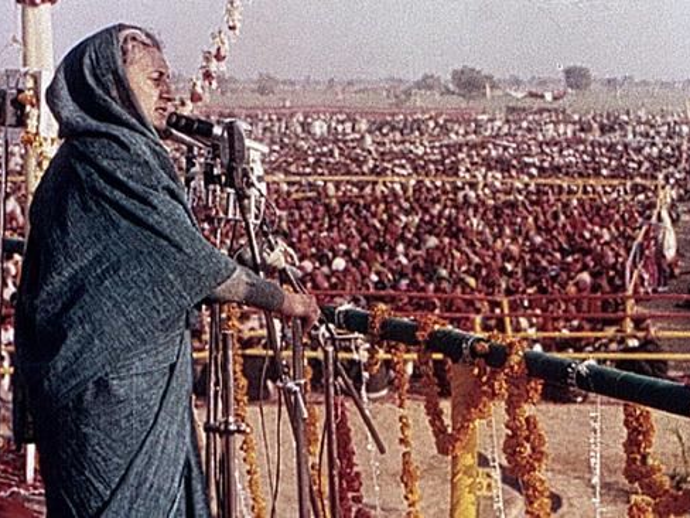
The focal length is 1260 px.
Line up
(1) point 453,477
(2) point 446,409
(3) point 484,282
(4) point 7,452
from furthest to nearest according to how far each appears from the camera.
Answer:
(3) point 484,282 > (2) point 446,409 > (4) point 7,452 > (1) point 453,477

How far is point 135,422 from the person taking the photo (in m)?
2.03

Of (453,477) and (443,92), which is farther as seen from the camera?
(443,92)

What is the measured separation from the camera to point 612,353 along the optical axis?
33.0ft

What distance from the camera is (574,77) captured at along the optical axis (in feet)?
154

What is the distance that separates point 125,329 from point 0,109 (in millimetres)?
2930

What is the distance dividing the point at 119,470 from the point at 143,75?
2.11 ft

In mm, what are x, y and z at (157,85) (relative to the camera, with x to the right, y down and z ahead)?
(-313, -290, 2127)

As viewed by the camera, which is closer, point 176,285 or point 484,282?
point 176,285

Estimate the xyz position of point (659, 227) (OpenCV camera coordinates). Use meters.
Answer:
(5.05, -0.51, 20.16)

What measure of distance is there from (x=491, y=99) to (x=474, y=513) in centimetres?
4678

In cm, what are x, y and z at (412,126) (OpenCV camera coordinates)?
(258, -508, 4857)

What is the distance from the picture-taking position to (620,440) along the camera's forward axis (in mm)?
8126

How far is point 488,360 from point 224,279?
0.99 metres

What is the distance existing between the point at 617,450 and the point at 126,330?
244 inches

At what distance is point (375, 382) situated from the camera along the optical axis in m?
9.44

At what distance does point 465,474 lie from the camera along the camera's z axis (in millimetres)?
3347

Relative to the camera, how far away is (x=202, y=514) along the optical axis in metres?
2.19

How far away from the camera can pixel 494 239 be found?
797 inches

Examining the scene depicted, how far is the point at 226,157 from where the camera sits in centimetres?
218

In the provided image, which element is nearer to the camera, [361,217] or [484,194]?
[361,217]

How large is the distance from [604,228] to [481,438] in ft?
51.0

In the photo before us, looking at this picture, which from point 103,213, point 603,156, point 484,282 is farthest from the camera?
point 603,156
